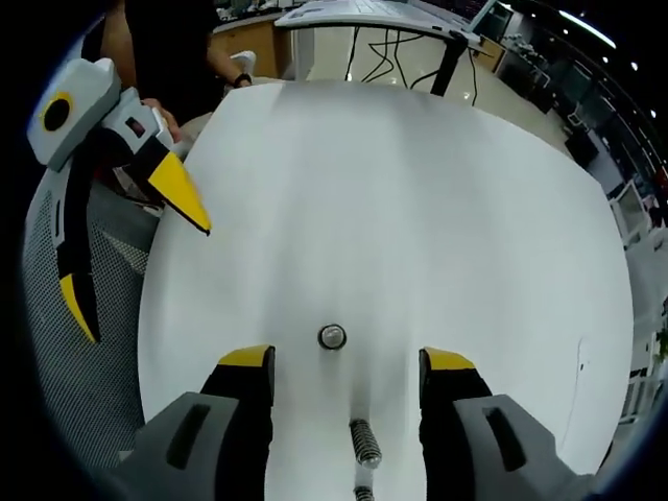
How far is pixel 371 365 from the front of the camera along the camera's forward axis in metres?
0.16

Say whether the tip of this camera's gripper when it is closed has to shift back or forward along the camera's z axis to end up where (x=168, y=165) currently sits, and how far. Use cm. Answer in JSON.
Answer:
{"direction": "back", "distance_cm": 4.4}

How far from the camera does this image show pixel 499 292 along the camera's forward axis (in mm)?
184

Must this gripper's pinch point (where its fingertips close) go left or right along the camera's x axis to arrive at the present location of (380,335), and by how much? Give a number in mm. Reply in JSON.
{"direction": "right", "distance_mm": 26}

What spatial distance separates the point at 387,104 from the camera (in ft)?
0.90

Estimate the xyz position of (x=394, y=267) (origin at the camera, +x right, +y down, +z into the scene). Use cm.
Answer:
(4.4, 1.1, 18.7)

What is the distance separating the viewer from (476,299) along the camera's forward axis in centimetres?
18.1

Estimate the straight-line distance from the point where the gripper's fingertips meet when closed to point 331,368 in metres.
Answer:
0.04

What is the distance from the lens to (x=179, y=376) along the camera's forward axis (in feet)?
0.45

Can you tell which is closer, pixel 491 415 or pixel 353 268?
pixel 491 415

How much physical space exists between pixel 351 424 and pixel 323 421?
2.3 cm

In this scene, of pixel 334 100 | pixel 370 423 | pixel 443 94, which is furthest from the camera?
pixel 443 94

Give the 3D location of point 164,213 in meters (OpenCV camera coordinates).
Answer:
(-0.209, -0.049, 0.194)

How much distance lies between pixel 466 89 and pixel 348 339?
3128mm

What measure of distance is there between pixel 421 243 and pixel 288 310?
0.13m

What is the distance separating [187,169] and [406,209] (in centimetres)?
26.9

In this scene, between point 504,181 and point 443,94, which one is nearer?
point 504,181

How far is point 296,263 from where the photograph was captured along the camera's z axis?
183 mm

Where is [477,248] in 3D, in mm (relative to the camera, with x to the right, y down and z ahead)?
(140, -6, 199)

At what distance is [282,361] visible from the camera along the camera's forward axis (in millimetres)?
155

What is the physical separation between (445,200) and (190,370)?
303 mm

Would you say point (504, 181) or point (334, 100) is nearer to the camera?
point (504, 181)

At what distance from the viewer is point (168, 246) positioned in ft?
0.59

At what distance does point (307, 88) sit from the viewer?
282 mm

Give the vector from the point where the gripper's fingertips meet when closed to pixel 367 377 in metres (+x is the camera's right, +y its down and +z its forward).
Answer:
(0.016, 0.034, 0.029)

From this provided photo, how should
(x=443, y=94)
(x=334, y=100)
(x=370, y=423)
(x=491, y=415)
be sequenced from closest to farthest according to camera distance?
(x=491, y=415), (x=370, y=423), (x=334, y=100), (x=443, y=94)

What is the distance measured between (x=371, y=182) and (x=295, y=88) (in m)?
0.24
